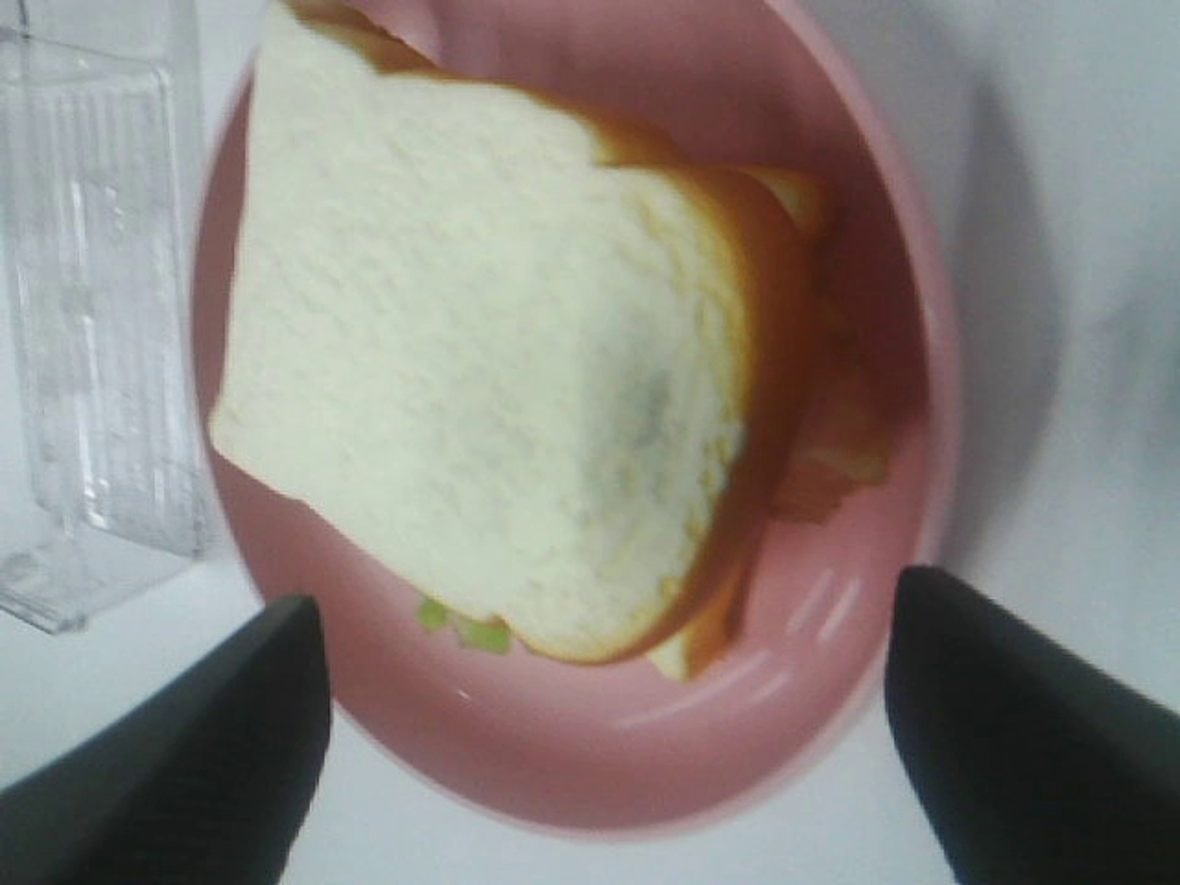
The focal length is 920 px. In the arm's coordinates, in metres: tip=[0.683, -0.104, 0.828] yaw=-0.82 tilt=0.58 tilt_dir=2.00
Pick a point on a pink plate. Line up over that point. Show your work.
Pink plate: at (542, 742)
Spot straight below the gripper: (804, 490)
Offset right in the picture: about -0.059 m
Offset up in the picture: about -0.072 m
Picture right, in the arm's axes = (cos(yaw), sin(yaw)) = (cos(-0.82), sin(-0.82)) = (0.682, -0.731)
Picture up, in the arm's axes = (-sin(yaw), cos(yaw)) = (0.731, 0.682)
Move = offset right * picture right + offset up * picture up = -0.059 * (0.682, -0.731) + (-0.072) * (0.731, 0.682) = (-0.093, -0.006) m
Target = tip + move = (0.683, -0.104) + (-0.093, -0.006) = (0.590, -0.110) m
Distance to move = sqrt((-0.093)^2 + (-0.006)^2) = 0.093 m
Lined up to begin with (within 0.02 m)? 0.093 >= 0.02, so no
